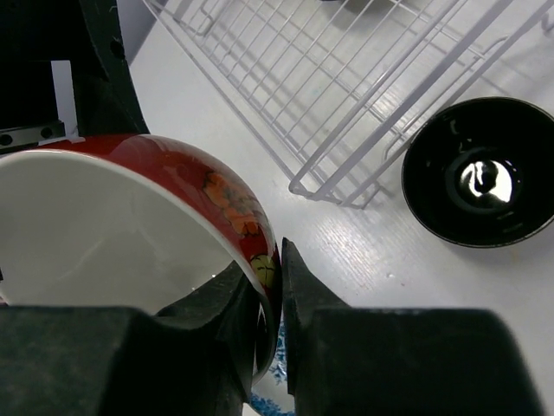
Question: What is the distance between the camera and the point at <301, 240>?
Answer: about 398 mm

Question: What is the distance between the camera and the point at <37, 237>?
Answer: about 133 mm

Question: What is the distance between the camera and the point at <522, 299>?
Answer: about 274 mm

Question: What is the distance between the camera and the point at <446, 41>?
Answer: about 332 mm

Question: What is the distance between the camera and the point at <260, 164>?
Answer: about 447 mm

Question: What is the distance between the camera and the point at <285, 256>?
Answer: about 120 mm

